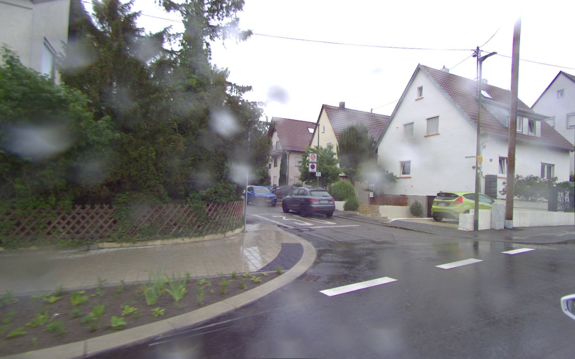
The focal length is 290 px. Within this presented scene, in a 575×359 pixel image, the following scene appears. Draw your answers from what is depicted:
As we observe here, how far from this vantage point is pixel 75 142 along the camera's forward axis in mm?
6119

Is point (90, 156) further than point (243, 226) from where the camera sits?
No

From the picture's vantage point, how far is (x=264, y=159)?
1201cm

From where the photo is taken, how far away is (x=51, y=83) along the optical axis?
16.9ft

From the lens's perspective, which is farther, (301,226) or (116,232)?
(301,226)

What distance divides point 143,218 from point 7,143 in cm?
269

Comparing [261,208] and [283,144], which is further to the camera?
[283,144]

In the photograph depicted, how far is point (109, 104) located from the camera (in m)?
6.45

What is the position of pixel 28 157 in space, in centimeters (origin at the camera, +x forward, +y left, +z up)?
(555, 492, 44)

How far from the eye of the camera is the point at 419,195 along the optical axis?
20575 mm

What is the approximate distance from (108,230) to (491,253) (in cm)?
1271

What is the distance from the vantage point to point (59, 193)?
6.05 metres

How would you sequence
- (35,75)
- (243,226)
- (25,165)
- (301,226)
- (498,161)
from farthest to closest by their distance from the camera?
(498,161), (301,226), (243,226), (25,165), (35,75)

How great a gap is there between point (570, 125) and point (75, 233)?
124 feet

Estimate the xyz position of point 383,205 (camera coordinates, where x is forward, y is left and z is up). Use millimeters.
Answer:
(20178, -6435, -1544)

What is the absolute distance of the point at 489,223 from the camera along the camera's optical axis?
37.2 ft

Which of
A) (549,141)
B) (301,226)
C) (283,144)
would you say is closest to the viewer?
(301,226)

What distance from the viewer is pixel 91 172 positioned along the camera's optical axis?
6186 millimetres

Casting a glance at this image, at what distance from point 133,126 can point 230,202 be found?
317 cm

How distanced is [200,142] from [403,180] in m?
17.9

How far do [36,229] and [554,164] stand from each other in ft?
91.5

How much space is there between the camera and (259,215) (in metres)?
15.0

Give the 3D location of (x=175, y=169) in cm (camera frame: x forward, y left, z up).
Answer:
(701, 272, 27)
